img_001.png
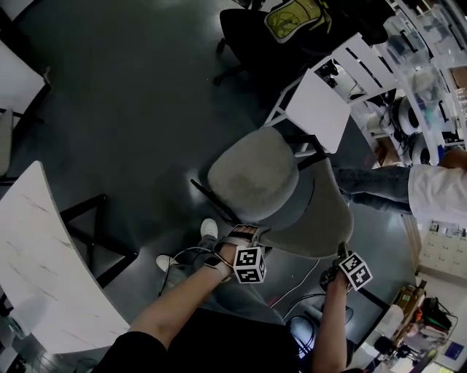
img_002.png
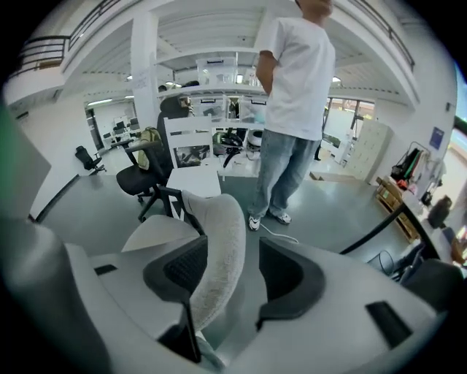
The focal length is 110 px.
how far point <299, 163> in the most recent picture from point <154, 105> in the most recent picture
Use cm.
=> About 163 centimetres.
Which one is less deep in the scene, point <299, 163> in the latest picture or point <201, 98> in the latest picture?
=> Point <299, 163> in the latest picture.
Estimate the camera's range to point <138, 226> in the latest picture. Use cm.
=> About 87 centimetres.
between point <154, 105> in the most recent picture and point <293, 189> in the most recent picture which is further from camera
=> Point <154, 105> in the most recent picture.
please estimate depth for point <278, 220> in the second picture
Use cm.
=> About 101 centimetres.
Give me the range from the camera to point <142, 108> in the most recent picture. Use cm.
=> About 93 centimetres.
